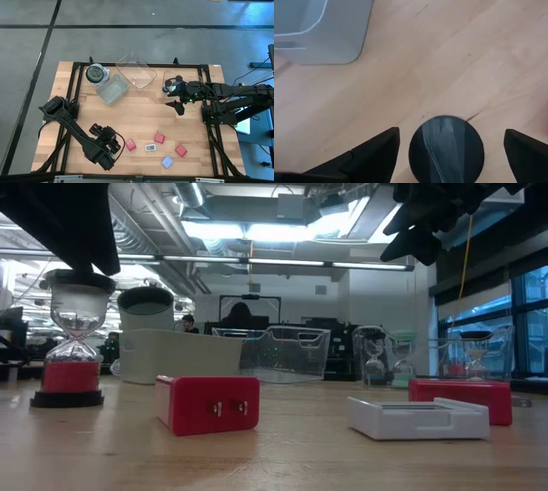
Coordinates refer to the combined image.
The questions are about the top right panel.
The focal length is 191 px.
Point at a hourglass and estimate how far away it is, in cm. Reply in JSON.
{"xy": [445, 153], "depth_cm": 11.3}
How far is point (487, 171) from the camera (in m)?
0.198
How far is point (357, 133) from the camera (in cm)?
24.0
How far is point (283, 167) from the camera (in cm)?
24.8
